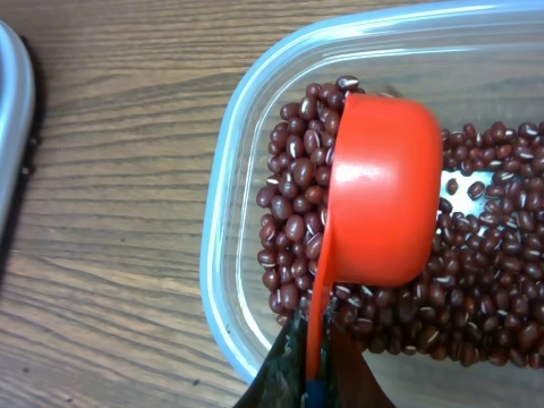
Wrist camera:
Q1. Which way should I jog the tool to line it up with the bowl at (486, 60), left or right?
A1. right

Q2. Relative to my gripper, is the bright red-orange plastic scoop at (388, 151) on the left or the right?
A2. right

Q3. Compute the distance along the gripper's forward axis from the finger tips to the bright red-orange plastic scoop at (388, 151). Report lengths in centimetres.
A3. 2.1

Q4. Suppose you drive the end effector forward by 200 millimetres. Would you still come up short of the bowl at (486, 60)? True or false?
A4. False.

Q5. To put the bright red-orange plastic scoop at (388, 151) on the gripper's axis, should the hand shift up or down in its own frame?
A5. up

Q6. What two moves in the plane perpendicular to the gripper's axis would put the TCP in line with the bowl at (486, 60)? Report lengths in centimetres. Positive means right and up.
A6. [7.7, 6.0]

